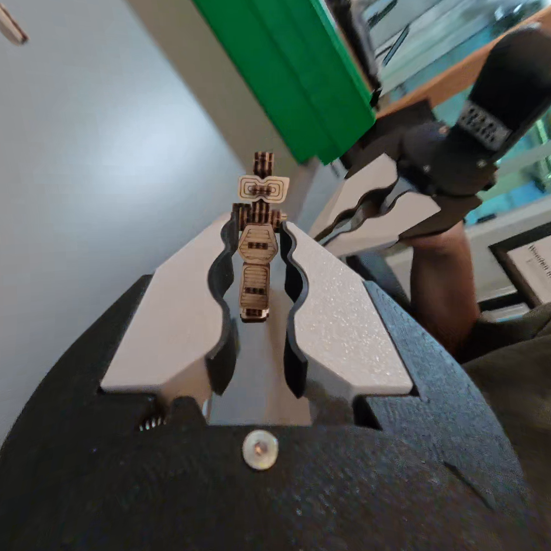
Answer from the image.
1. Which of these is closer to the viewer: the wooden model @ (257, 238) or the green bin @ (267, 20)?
The wooden model.
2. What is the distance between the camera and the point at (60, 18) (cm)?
Around 14.4 centimeters.
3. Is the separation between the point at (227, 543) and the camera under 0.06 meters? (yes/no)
Yes.
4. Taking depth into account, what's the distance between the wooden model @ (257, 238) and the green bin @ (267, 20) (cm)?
Around 28.2 centimeters.
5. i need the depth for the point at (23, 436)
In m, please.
Around 0.057 meters.
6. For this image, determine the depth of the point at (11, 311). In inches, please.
Around 3.7 inches.
